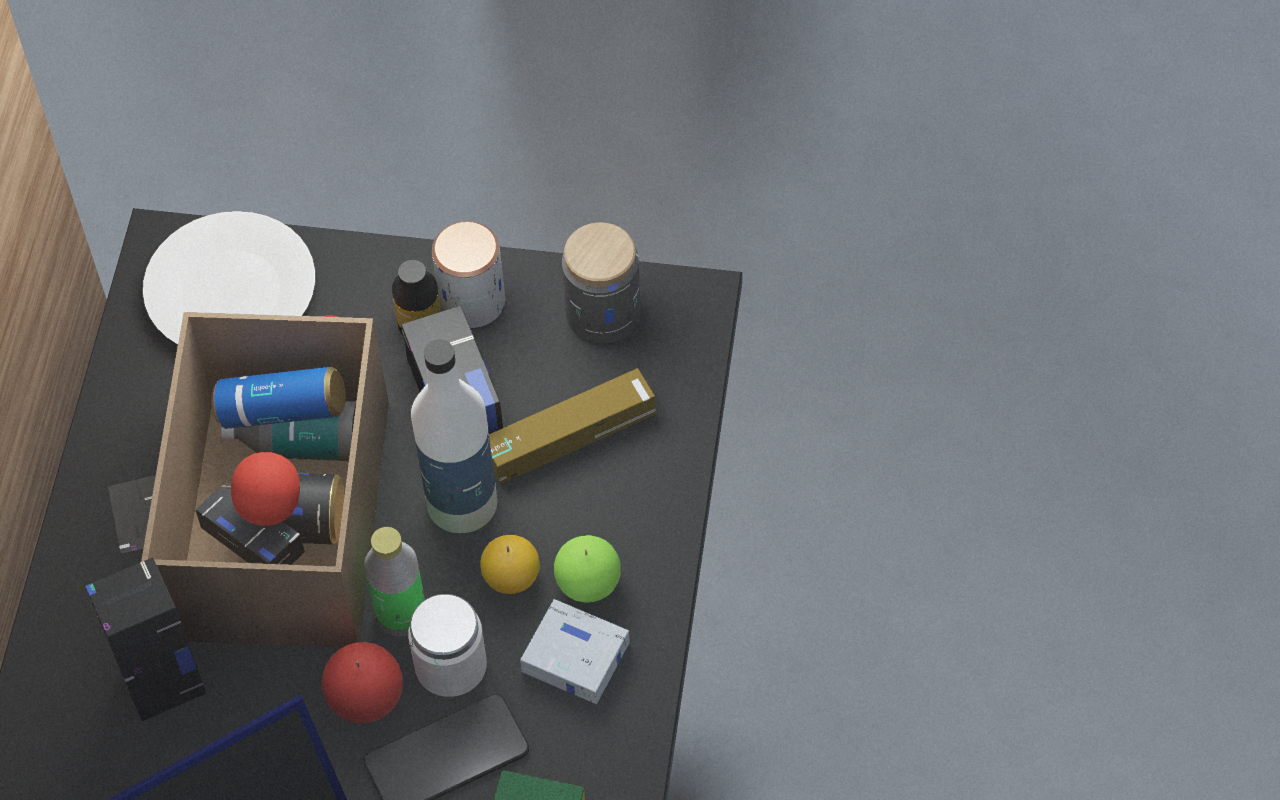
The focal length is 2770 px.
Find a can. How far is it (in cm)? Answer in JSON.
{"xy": [469, 271], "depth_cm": 300.0}
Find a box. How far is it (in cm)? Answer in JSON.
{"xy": [146, 638], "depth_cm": 272.0}
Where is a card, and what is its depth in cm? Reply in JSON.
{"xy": [132, 511], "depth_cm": 297.8}
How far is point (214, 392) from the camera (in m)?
2.92
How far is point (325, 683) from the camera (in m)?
2.81
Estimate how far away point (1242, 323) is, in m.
3.89
